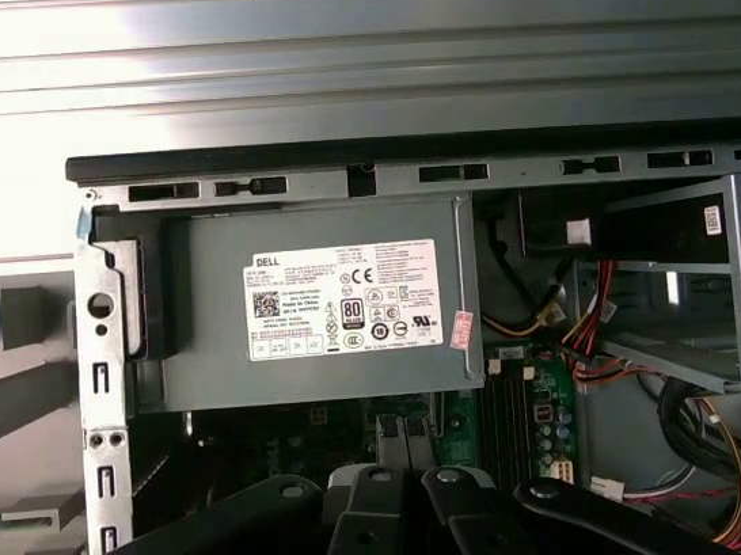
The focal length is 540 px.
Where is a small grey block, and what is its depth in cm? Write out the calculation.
Position in the image: (21, 312)
Edges: (19, 288), (23, 345)
Apparent size = sqrt((23 - 19)^2 + (345 - 288)^2) = 57 px
Actual size: about 3.6 cm
Distance from the camera = focal length * actual size / apparent size = 540 * 3.6 / 57 = 34.1 cm
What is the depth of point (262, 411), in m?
0.346
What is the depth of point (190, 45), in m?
0.377
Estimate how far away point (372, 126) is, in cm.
37.8
